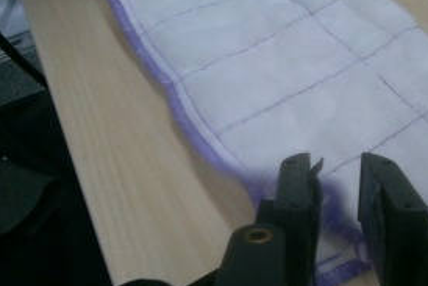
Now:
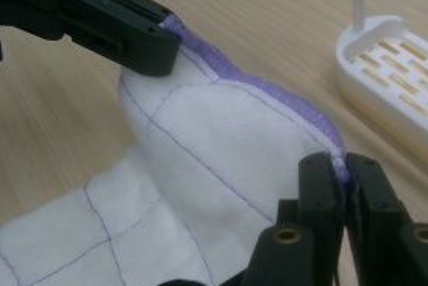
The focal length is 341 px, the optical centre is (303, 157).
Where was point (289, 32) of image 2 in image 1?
out of view
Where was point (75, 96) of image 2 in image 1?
out of view
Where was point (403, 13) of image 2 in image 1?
out of view
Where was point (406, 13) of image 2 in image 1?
out of view
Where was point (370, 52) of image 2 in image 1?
out of view
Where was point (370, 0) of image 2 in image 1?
out of view
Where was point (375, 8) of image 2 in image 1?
out of view
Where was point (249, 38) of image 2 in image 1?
out of view
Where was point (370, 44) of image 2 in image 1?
out of view
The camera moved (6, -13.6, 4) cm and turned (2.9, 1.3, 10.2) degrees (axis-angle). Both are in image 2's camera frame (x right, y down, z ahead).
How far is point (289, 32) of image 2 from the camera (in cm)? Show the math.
Same point in image 1: out of view, so can't triangulate
Depth by eye ≈ 26.5 cm
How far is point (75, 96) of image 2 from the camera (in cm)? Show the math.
Same point in image 1: out of view, so can't triangulate
Depth by eye ≈ 24.6 cm
